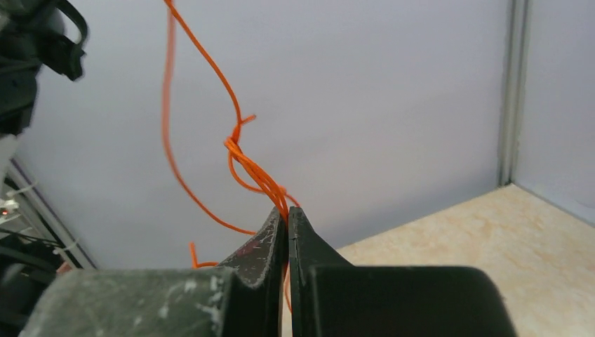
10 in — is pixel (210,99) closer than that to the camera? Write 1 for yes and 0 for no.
0

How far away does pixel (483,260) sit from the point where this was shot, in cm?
It's roughly 59.6 cm from the lens.

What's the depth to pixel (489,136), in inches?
It's 29.5 in away.

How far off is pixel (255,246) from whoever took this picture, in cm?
Maybe 9.3 cm.

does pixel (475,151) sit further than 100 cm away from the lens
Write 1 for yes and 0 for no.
0

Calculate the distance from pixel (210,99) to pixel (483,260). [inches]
About 24.2 in apart.

